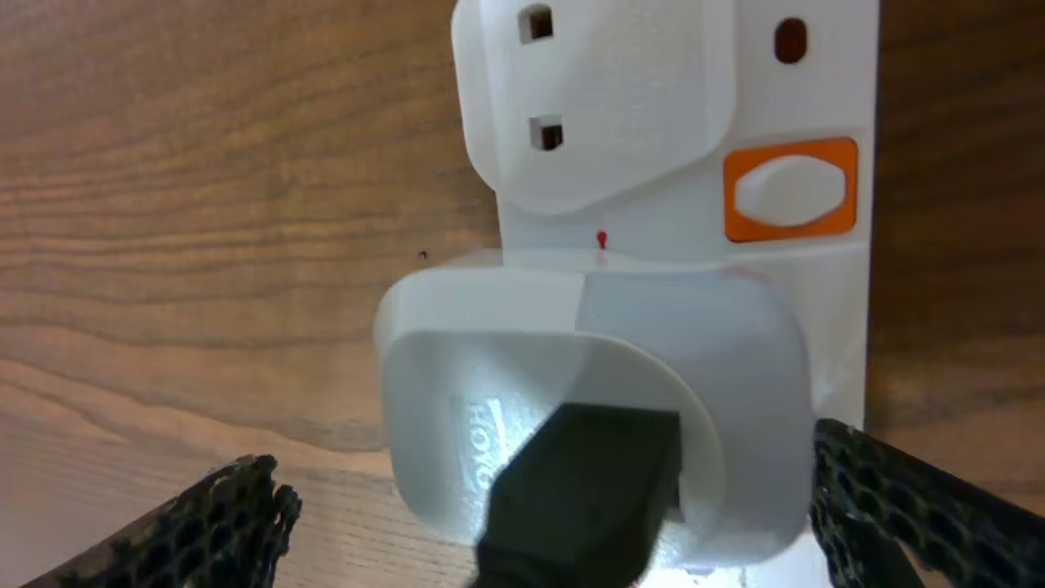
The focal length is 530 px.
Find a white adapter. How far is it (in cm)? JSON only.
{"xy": [670, 115], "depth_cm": 8.4}
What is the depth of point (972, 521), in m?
0.059
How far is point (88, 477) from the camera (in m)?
0.248
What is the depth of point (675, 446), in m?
0.061
